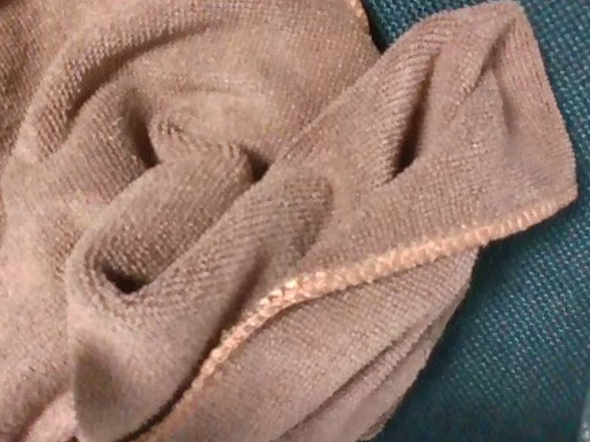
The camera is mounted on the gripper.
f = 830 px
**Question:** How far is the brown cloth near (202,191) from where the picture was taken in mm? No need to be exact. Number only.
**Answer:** 161

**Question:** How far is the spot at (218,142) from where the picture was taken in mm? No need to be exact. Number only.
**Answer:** 180

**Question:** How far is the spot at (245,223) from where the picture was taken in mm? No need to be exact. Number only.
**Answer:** 154

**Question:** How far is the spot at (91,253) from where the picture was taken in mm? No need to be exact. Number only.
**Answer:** 146

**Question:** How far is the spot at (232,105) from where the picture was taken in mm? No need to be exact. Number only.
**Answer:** 185

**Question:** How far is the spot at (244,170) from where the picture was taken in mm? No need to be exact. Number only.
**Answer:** 170

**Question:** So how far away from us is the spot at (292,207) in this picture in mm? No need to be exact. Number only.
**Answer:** 163

